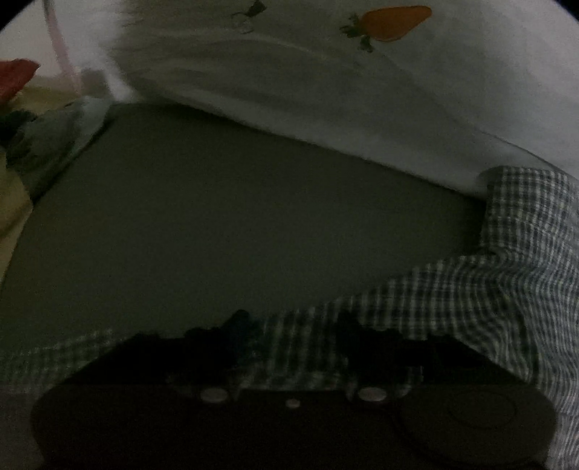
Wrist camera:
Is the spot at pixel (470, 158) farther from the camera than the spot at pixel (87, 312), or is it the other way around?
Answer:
The spot at pixel (470, 158).
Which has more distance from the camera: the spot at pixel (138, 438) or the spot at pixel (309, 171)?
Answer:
The spot at pixel (309, 171).
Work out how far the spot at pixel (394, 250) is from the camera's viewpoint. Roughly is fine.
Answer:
21 centimetres.
